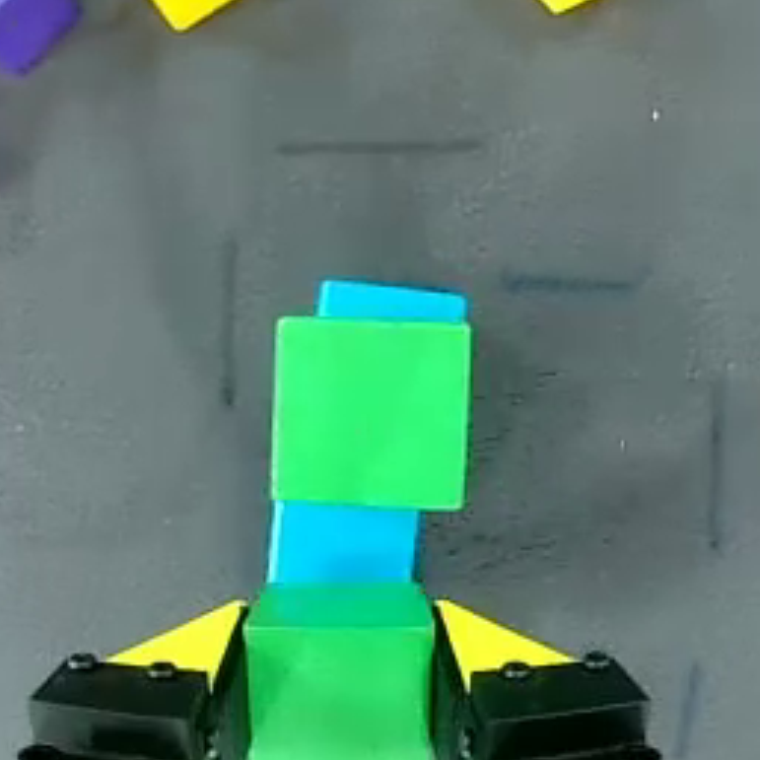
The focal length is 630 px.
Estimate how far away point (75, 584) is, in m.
0.159
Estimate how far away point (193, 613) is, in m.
0.157
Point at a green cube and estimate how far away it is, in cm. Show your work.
Position in the image: (374, 391)
Endpoints: (276, 409), (468, 418)
Size in the image = √((468 - 276)² + (418 - 409)²) = 192 px
True size ≈ 3.0 cm
Depth = focal length × true size / size in the image = 630 × 3.0 / 192 = 9.8 cm
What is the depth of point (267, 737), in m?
0.090
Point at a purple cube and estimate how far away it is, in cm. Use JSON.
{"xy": [4, 4], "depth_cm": 13.4}
